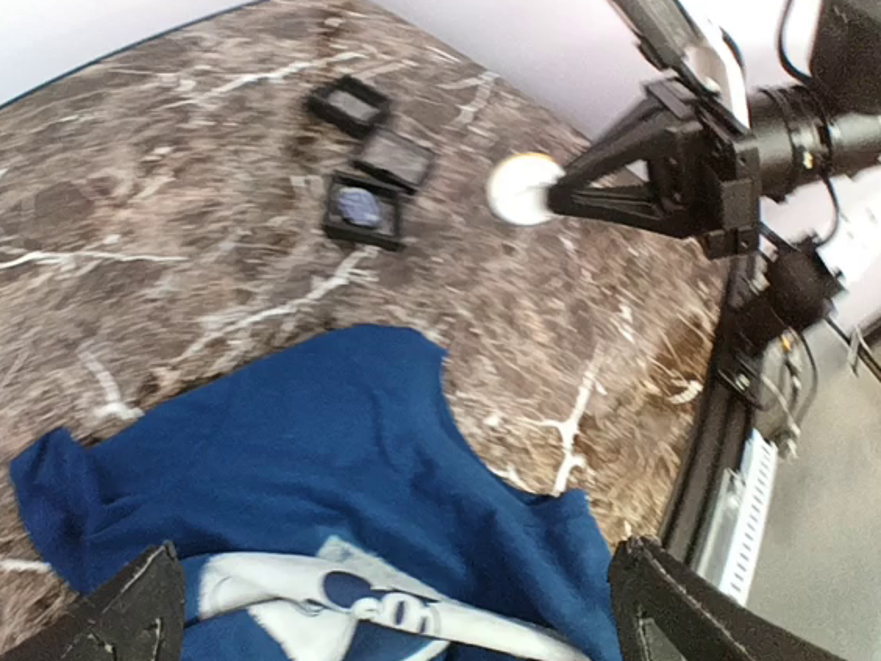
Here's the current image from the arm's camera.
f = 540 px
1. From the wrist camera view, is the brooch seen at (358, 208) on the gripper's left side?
Yes.
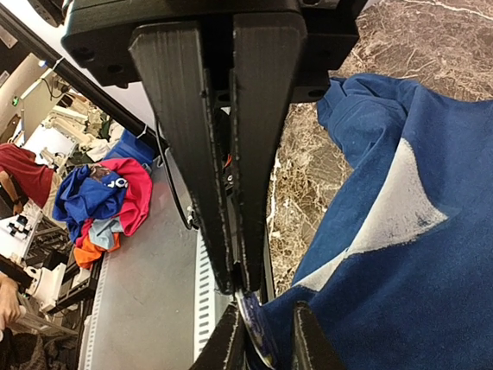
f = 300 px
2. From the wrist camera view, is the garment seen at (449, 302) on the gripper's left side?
No.
